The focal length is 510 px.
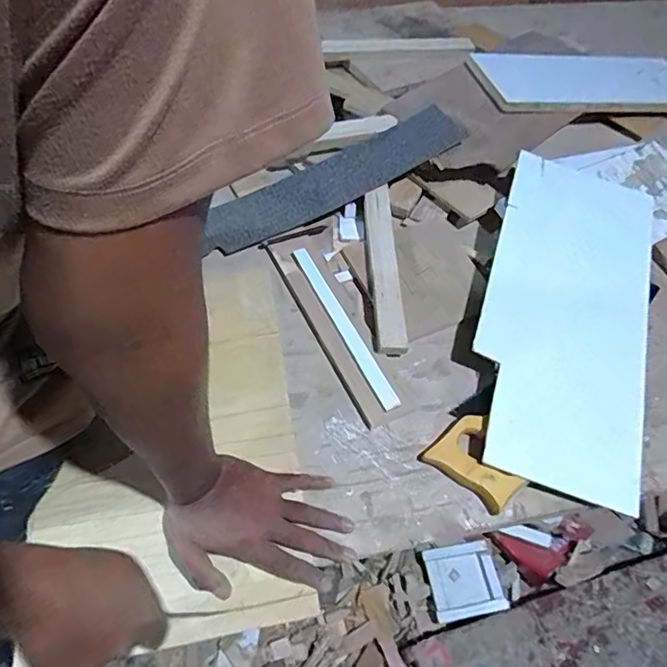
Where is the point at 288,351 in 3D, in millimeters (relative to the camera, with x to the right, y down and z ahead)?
(-56, 22, 638)

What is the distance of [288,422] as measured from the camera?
57.7cm

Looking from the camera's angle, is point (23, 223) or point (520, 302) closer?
point (23, 223)

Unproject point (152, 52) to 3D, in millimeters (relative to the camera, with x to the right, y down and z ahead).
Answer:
(-62, -96, 175)

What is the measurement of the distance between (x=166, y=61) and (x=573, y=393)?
1.950ft

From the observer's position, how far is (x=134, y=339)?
0.264 metres

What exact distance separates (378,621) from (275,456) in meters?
0.694

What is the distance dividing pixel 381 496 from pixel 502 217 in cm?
42.6

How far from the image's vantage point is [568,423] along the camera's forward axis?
608mm

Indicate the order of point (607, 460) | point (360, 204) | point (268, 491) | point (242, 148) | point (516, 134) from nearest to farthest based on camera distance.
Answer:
point (242, 148) → point (268, 491) → point (607, 460) → point (360, 204) → point (516, 134)

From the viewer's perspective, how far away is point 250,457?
1.755 ft

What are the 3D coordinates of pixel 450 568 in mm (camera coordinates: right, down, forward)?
(245, 491, 1074)

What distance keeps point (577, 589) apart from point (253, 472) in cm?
85.5

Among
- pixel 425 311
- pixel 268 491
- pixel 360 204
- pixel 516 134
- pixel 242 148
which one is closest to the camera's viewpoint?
pixel 242 148

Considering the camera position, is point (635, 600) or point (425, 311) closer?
point (425, 311)

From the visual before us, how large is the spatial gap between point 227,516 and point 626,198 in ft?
2.248

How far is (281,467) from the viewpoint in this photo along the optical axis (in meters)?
0.539

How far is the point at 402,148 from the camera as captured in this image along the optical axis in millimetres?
784

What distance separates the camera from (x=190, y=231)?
9.78 inches

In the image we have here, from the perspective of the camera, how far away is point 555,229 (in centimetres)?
70.7

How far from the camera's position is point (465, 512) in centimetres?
53.8

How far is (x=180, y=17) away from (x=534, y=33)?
1.184 meters

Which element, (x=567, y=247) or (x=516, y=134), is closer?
(x=567, y=247)
